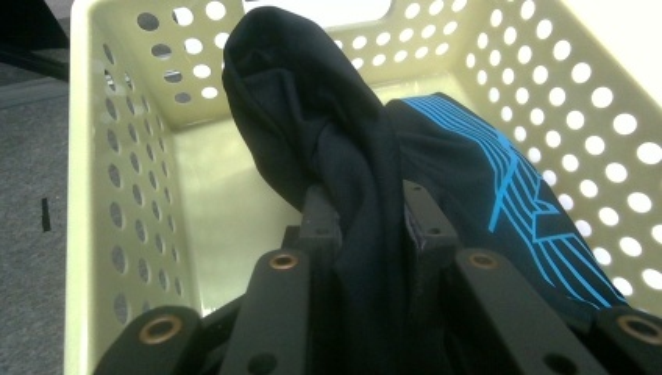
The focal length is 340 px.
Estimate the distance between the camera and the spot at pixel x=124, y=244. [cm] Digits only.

10.9

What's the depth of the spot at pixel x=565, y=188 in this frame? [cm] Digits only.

17.2

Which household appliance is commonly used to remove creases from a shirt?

A clothes iron

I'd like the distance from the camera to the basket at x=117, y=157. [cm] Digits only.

12.1

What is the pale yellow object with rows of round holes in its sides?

A laundry basket

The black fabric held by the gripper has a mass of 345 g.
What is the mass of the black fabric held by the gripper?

The black fabric held by the gripper has a mass of 345 g.

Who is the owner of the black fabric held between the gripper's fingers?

The photo cannot show that

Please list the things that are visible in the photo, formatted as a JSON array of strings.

["perforated basket", "black fabric", "black fabric with blue lines", "robot gripper", "grey floor"]

